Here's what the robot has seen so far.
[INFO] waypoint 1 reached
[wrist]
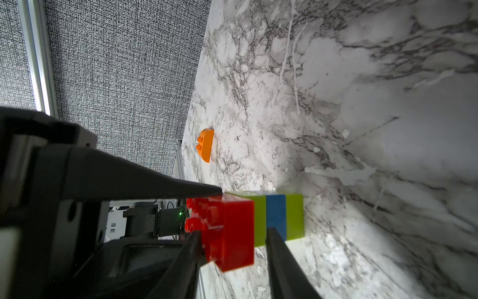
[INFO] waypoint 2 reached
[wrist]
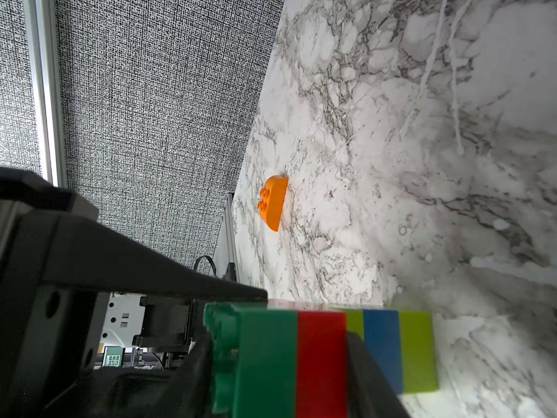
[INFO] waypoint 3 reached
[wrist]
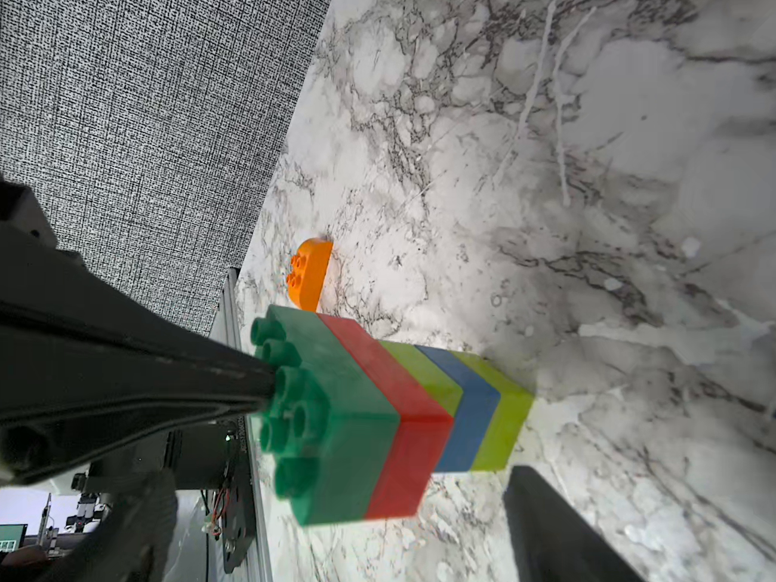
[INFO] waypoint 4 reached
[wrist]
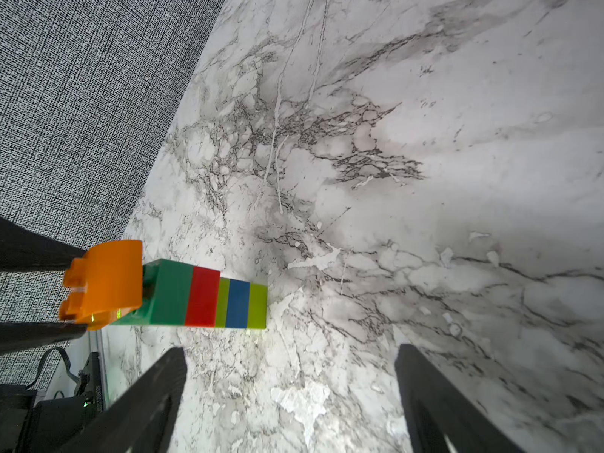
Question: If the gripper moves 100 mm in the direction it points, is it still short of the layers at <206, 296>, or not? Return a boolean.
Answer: false

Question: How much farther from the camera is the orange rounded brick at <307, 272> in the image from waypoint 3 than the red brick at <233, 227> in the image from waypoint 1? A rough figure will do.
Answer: 258 mm

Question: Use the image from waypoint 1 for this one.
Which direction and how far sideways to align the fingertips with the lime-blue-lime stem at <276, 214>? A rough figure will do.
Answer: 31 mm to the right

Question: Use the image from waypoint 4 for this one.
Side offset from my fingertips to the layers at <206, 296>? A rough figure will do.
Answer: 50 mm to the left

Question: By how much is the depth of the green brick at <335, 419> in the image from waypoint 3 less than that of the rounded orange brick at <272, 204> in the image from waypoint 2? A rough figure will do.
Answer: 217 mm

